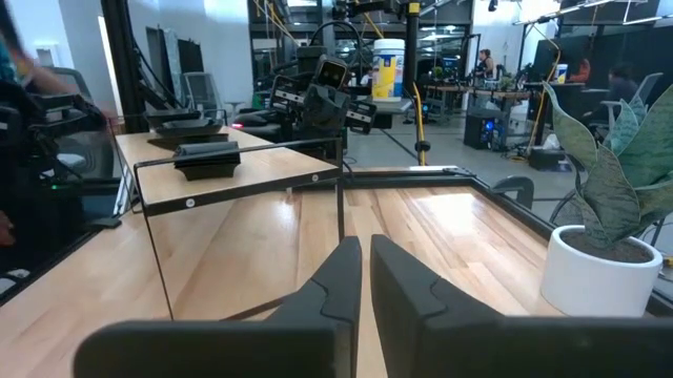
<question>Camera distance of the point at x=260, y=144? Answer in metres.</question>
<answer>0.507 metres</answer>
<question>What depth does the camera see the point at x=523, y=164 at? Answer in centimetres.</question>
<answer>414.8 centimetres</answer>
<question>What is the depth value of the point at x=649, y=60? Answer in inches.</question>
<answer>138.5 inches</answer>
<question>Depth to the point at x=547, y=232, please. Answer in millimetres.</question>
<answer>538 millimetres</answer>
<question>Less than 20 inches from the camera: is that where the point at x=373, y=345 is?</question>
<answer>yes</answer>
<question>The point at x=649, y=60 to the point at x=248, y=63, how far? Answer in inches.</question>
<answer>188.3 inches</answer>
